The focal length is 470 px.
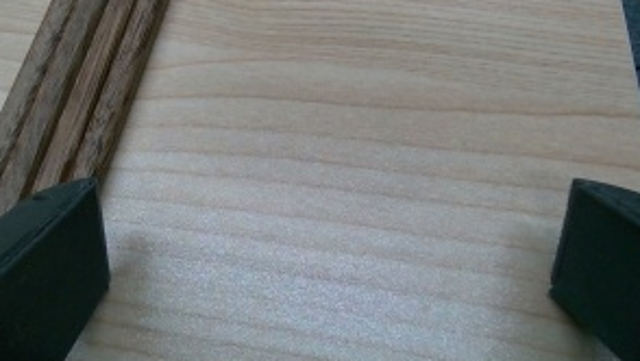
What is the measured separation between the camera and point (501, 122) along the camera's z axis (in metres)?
0.118

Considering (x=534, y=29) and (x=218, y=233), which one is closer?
(x=218, y=233)

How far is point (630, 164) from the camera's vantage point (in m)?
0.115

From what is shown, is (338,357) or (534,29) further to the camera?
(534,29)

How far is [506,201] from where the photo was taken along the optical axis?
10.9 centimetres

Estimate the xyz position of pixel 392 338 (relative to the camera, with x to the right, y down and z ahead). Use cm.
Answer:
(1.4, 3.1, 9.5)

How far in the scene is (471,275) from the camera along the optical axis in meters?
0.102

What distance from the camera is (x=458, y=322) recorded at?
0.319 feet

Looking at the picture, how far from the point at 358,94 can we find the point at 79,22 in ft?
0.241

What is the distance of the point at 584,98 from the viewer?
0.402 feet

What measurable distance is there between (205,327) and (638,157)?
106mm

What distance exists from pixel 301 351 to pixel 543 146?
0.242 feet

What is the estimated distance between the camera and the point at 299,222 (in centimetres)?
10.4

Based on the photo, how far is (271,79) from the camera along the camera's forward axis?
11.9cm

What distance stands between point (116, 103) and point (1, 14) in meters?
0.053

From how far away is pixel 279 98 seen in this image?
0.117m

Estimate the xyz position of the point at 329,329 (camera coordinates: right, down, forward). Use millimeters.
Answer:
(2, 29, 95)

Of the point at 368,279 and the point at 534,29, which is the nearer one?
the point at 368,279

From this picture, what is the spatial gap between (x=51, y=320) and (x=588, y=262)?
3.30 inches

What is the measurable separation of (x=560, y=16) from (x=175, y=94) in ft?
0.351

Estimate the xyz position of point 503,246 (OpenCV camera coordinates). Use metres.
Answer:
(0.039, 0.014, 0.105)
